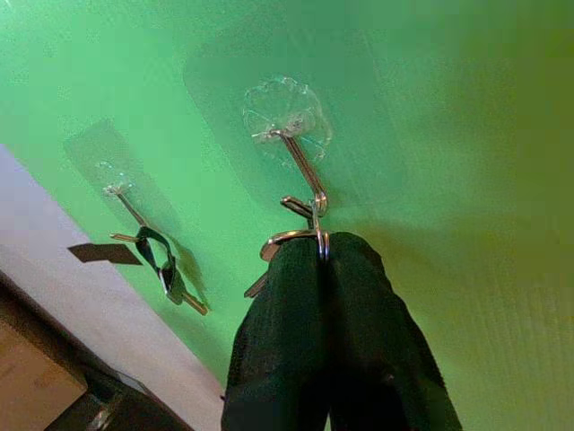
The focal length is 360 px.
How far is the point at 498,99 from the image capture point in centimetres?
6.7

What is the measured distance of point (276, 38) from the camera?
0.262 feet

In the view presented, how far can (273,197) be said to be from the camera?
0.11 m

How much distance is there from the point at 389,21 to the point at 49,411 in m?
0.75

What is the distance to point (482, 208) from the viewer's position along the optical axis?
0.08 meters

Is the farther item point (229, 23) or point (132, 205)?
point (132, 205)

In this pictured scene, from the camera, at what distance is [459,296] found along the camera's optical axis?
10.3cm

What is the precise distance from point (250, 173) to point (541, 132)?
0.07 m

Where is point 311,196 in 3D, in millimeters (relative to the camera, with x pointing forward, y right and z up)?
(106, 7, 4)

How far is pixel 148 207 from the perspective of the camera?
0.16 m

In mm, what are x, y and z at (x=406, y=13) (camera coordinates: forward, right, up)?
(64, 21, 35)

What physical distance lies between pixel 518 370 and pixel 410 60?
98 millimetres

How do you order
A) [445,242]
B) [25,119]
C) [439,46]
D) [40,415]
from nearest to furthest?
[439,46]
[445,242]
[25,119]
[40,415]

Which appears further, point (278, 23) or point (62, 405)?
point (62, 405)

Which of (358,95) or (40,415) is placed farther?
(40,415)

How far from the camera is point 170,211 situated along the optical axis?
154 millimetres

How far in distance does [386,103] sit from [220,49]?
4.3cm

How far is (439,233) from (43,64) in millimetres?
144

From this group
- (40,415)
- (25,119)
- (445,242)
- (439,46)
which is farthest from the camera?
(40,415)

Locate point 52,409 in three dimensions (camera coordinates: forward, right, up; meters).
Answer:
(0.586, -0.379, -0.320)

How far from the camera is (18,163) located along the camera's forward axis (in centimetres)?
21.1

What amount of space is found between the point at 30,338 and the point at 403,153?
697 millimetres

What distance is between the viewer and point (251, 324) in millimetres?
71
